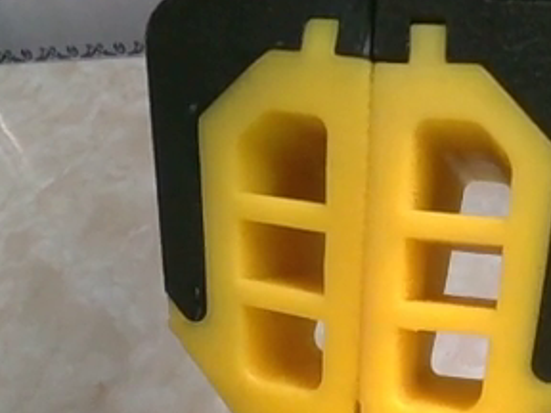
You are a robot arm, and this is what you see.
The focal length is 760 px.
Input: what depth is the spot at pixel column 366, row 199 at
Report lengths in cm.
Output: 8.3 centimetres.
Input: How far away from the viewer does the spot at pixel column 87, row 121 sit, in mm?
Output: Estimated at 736 millimetres.
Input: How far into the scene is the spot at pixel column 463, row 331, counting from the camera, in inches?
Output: About 3.2 inches.
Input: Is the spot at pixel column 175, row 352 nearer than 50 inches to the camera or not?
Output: yes
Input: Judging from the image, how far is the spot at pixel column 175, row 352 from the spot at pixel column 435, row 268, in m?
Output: Roughly 0.449 metres in a straight line.
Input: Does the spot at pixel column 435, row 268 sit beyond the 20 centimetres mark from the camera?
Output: no
